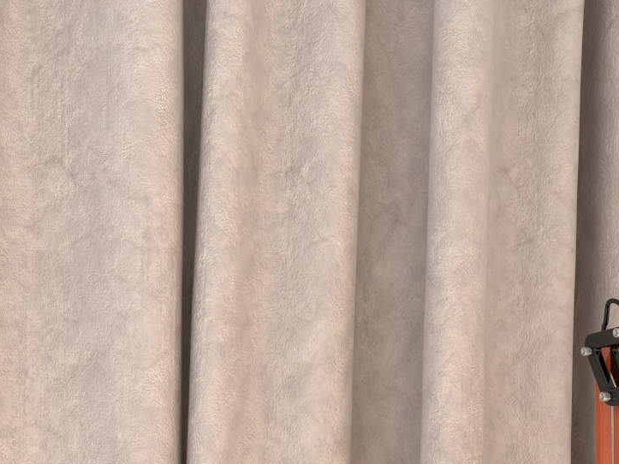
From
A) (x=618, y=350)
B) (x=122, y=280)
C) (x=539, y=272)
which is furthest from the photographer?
(x=539, y=272)

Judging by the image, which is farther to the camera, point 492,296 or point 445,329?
point 492,296

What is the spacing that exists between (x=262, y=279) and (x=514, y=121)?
261 mm

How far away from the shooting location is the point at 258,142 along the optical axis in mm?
619

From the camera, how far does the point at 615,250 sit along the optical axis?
0.64 m

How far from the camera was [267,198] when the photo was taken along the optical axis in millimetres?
623

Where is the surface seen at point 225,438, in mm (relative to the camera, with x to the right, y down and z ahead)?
(-64, 159, 583)

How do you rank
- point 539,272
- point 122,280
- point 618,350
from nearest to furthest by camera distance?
point 618,350 < point 122,280 < point 539,272

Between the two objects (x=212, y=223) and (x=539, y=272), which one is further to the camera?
(x=539, y=272)

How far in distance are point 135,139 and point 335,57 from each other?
0.56 feet

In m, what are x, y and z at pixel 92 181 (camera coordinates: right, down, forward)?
(-0.16, -0.04, 0.58)

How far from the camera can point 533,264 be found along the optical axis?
0.65 m

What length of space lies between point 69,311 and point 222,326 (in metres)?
0.12

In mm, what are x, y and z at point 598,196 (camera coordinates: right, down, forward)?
(257, -32, 665)

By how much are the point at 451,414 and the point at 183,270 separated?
0.25 metres

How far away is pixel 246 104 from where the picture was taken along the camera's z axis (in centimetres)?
60

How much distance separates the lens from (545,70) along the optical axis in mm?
656

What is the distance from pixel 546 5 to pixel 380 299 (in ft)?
0.97

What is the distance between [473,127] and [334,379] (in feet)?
0.75

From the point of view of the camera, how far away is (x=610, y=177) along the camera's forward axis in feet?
2.13

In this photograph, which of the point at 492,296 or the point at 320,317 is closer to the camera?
the point at 320,317

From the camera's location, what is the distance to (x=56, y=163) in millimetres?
596

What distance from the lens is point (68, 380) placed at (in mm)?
589
